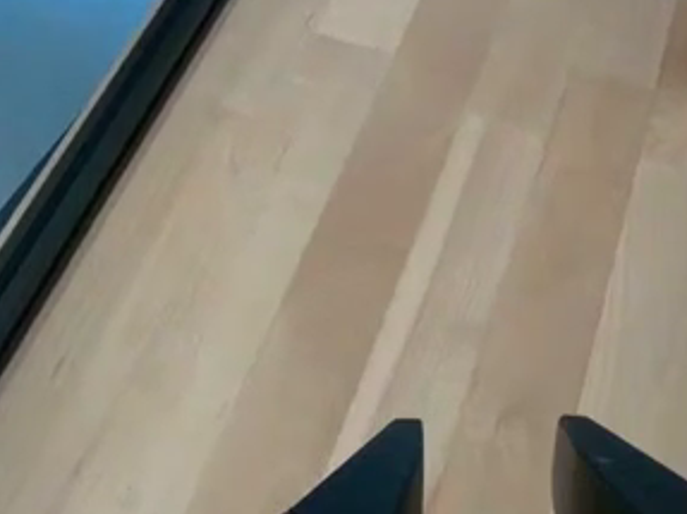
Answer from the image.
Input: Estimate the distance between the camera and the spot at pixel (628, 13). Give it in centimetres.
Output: 45cm
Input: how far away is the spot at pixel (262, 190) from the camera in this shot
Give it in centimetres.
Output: 39cm
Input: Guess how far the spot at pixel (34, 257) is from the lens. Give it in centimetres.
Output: 36cm
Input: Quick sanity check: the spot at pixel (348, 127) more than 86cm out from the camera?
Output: no
